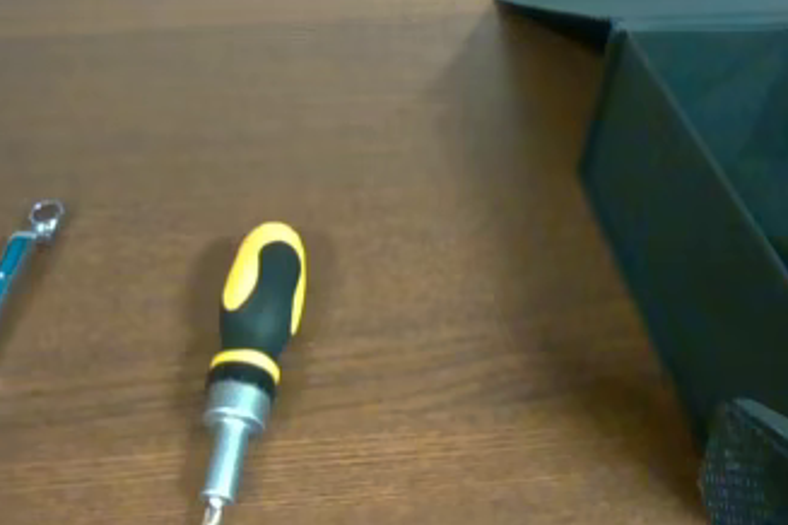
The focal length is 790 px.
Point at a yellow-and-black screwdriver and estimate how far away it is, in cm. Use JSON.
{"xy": [268, 278], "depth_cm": 28.8}
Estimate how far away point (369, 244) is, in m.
0.341
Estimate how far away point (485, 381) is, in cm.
29.0
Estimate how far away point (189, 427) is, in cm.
27.4
